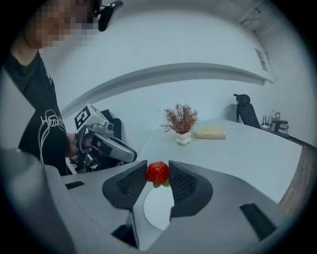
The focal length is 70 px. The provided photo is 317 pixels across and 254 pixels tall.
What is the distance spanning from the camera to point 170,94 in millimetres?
863

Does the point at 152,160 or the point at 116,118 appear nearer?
the point at 152,160

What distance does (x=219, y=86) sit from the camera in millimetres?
809

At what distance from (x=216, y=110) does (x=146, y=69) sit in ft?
3.448

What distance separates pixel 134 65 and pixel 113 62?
28.7 cm

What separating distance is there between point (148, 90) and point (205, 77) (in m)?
0.774

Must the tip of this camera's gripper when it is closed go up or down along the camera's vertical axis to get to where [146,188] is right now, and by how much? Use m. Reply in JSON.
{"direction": "down", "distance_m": 0.172}

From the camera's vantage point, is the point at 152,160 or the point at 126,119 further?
the point at 126,119

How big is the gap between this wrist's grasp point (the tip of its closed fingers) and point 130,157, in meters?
0.063

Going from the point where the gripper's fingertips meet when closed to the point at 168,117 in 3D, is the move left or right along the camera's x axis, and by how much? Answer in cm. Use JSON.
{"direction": "right", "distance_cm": 6.5}

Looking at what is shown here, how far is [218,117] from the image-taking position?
35.98 inches

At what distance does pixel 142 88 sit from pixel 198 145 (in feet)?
2.767

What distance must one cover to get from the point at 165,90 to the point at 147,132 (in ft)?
1.908

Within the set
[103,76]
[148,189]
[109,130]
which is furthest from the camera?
[103,76]

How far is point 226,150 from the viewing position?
29.8 centimetres

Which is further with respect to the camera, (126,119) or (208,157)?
(126,119)

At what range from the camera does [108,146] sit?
5.15 inches

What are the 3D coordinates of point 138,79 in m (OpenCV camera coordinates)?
(-0.244, -0.572, 0.821)

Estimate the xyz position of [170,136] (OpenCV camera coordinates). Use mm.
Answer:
(107, 95, 665)

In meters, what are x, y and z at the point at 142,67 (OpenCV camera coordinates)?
(-0.179, -0.615, 0.671)

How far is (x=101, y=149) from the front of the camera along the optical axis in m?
0.128

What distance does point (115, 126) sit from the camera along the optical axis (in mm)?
890

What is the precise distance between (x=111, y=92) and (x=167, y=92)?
0.744m

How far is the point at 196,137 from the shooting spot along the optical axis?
51.1 cm

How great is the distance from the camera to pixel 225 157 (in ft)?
0.854

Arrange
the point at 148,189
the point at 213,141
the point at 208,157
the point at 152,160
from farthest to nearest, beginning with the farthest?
the point at 213,141
the point at 152,160
the point at 208,157
the point at 148,189

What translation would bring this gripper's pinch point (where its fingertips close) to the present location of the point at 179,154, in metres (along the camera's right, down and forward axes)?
(0.119, 0.106, 0.275)
